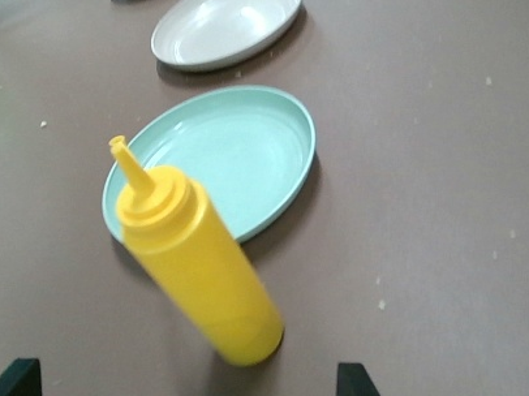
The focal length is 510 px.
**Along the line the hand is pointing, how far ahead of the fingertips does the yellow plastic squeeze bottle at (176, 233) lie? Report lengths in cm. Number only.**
6.6

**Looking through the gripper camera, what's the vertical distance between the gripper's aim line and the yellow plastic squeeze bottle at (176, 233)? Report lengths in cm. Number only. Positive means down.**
-3.3

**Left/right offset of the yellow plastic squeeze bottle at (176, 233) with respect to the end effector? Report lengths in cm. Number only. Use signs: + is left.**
1.1

